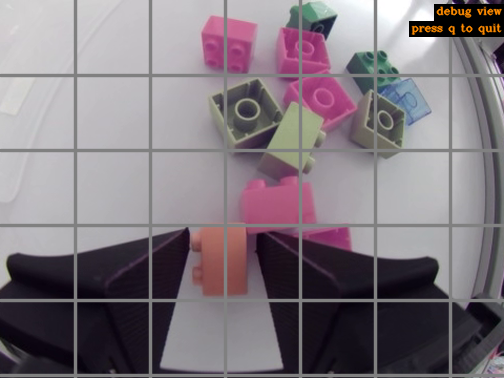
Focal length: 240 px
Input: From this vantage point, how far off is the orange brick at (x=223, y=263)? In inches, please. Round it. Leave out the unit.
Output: 4
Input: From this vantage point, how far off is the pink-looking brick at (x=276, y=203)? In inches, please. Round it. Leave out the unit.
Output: 4
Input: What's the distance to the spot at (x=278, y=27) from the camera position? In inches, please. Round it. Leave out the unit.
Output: 6
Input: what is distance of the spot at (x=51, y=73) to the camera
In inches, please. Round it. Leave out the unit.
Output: 5
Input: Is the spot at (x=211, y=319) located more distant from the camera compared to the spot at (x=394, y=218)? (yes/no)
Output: No
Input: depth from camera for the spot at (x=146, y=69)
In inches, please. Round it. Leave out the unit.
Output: 6
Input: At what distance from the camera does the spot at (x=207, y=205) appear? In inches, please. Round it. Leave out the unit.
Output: 5
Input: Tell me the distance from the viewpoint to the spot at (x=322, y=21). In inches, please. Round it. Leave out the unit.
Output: 5
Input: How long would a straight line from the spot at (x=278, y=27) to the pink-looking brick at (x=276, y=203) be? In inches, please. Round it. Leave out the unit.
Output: 6
